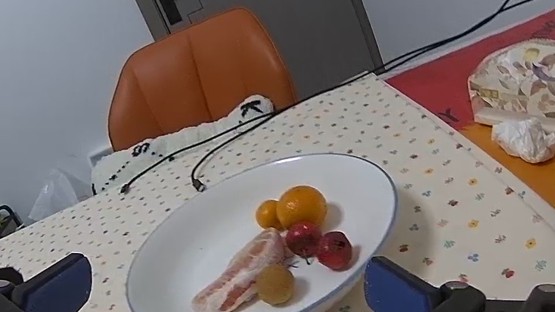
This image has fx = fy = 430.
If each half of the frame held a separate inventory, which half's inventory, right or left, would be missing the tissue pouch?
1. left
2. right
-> 1.
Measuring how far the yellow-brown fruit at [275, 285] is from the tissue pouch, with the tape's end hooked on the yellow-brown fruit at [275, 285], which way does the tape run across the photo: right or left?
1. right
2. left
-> 1.
